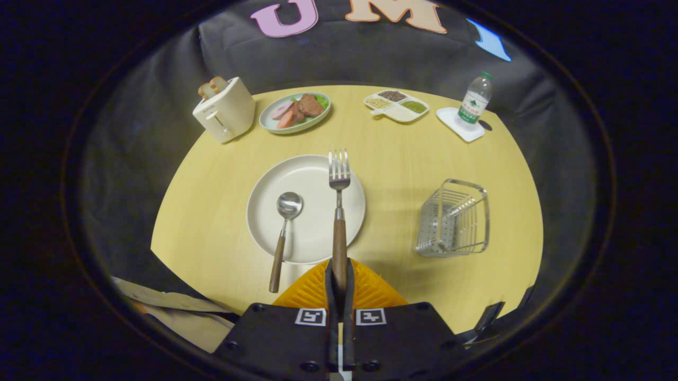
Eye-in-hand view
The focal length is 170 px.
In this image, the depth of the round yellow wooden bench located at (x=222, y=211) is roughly 31.4 centimeters.
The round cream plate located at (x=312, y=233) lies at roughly 27.3 centimeters from the camera.
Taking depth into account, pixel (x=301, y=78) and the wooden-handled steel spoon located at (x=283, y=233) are 73.9 centimeters apart.
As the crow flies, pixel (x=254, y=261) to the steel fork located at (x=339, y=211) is 22.0 centimeters.
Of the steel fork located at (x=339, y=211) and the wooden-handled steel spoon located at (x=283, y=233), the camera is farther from the wooden-handled steel spoon.
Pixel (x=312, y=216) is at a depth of 28.7 centimeters.
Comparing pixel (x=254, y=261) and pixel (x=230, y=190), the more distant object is pixel (x=230, y=190).
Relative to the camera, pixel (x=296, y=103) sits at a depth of 42.4 centimeters.
